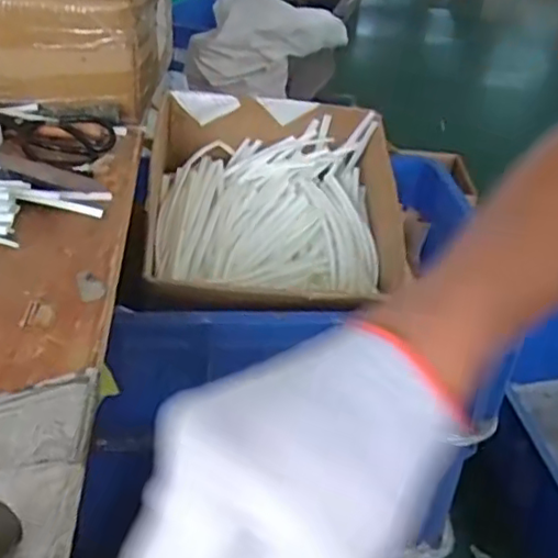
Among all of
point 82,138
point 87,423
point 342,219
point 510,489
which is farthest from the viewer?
point 510,489

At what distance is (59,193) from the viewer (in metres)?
0.758

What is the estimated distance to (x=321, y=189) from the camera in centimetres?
105.4

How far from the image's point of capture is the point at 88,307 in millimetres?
609

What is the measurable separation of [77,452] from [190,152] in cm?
69.2

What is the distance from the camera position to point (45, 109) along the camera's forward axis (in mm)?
969

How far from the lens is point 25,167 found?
30.77 inches

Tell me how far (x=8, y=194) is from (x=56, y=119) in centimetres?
25.9

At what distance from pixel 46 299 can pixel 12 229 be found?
0.117 meters

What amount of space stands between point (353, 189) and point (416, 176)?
0.139 meters

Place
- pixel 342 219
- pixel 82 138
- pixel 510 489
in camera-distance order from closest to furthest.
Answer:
pixel 82 138 → pixel 342 219 → pixel 510 489

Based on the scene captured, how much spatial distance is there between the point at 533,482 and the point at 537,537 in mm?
97

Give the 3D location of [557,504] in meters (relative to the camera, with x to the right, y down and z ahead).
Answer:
(0.461, 0.370, 1.192)

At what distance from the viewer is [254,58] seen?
8.919 feet

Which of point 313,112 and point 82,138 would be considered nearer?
point 82,138

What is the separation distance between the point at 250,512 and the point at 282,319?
20.93 inches

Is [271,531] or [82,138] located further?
[82,138]

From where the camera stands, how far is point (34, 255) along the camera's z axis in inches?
27.00

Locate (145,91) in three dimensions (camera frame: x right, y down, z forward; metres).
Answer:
(-0.205, -0.288, 1.019)

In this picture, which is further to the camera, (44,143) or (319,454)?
(44,143)

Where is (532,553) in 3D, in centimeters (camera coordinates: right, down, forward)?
(44.4, 47.8, 127.1)

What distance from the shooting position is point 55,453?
476 mm

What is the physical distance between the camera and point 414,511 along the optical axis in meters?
0.243
